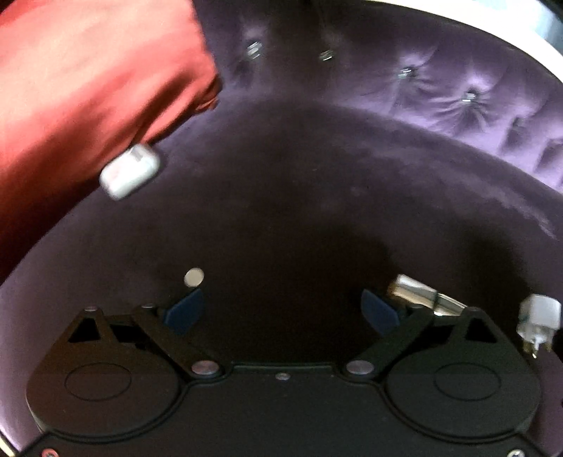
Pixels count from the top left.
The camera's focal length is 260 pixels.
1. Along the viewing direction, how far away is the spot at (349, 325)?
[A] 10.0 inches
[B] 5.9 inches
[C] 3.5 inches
B
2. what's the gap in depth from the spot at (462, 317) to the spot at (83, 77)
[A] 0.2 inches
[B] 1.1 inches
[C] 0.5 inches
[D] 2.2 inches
D
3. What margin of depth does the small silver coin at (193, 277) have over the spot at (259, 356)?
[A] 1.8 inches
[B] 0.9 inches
B
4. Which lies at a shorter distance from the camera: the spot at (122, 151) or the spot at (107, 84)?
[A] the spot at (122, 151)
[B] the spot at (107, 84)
B
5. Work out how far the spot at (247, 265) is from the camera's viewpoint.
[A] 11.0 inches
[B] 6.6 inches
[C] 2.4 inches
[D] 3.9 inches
B
